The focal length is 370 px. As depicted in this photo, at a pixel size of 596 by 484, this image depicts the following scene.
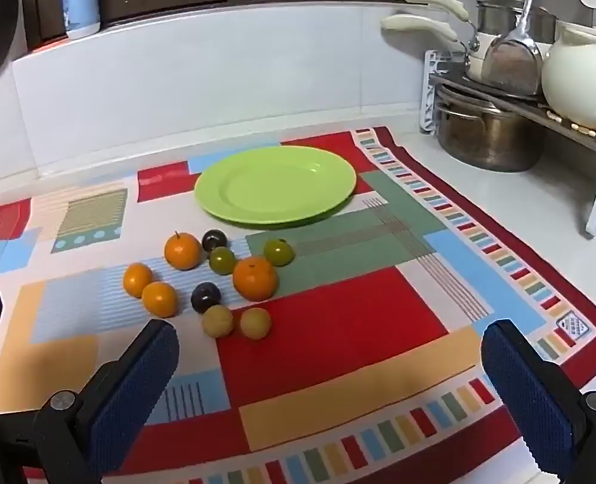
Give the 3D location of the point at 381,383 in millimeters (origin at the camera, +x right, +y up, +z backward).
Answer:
(61, -107, -259)

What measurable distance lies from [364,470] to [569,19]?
717 mm

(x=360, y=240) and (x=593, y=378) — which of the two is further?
(x=360, y=240)

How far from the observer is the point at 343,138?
61.2 centimetres

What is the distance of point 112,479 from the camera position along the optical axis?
19.6 cm

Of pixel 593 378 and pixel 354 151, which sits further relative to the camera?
pixel 354 151

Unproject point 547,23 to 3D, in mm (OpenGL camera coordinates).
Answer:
(377, 329, -393)

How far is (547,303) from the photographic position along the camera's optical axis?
298mm

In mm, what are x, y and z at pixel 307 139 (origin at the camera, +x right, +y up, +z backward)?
(15, 172, -607)

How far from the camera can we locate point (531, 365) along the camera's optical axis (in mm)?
75

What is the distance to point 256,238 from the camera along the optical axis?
0.42m

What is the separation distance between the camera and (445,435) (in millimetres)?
215

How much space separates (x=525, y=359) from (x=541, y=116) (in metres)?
0.45

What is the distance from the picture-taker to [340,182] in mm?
483

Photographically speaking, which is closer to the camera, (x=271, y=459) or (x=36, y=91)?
(x=271, y=459)

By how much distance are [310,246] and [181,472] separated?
266 millimetres

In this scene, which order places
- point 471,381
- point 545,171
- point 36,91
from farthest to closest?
1. point 545,171
2. point 36,91
3. point 471,381

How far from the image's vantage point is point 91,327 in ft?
1.03

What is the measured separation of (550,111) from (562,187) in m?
0.15

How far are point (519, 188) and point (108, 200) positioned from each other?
627 mm

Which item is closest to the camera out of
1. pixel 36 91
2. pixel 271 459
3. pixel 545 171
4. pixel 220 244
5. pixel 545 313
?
pixel 271 459

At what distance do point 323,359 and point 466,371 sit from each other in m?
0.11

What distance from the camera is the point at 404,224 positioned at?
16.77 inches
